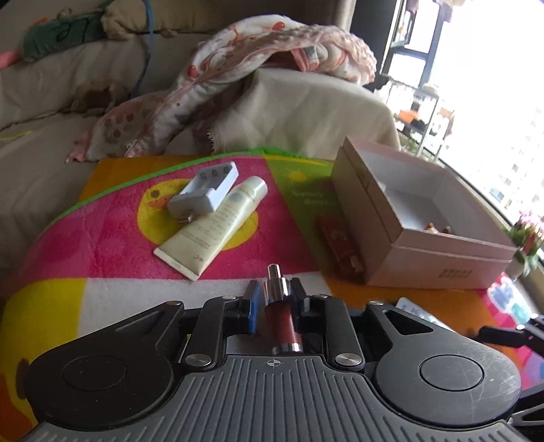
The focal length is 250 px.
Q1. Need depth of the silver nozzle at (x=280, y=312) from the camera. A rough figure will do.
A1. 12 cm

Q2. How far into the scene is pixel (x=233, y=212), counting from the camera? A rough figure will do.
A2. 22 cm

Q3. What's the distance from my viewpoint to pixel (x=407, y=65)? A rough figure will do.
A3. 213 cm

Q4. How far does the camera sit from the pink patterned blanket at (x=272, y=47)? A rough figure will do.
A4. 31 cm

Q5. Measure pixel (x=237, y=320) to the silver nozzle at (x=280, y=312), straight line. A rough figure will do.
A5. 3 cm

